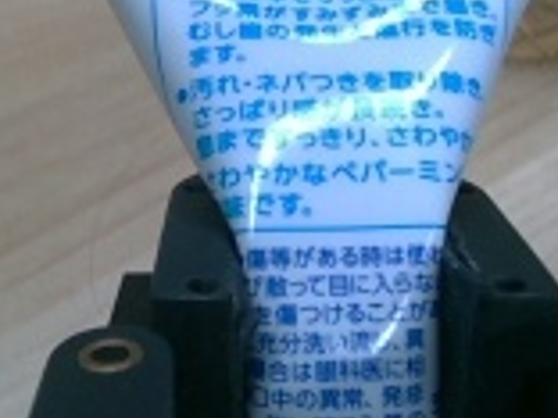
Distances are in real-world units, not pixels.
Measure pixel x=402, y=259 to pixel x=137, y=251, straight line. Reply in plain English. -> Around 14 cm, point to point.
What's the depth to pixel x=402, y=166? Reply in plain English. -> Around 9 cm.
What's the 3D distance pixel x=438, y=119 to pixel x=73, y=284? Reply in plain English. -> The distance is about 15 cm.
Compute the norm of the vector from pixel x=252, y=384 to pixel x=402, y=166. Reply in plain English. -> Best guess: 3 cm.
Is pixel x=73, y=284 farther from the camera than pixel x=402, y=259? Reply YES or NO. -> YES.
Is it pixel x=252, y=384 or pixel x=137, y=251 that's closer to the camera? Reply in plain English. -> Closer: pixel x=252, y=384
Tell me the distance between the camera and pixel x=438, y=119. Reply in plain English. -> Somewhere near 9 cm.
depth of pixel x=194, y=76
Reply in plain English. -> 9 cm from the camera.
